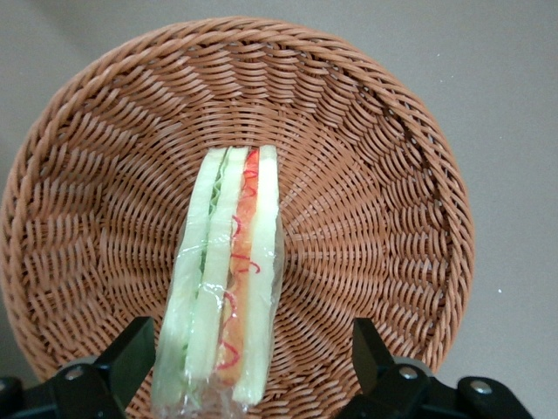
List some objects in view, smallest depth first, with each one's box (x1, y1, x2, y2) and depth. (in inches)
1. wrapped sandwich: [152, 146, 283, 418]; 5.8 in
2. brown wicker basket: [0, 17, 473, 418]; 9.8 in

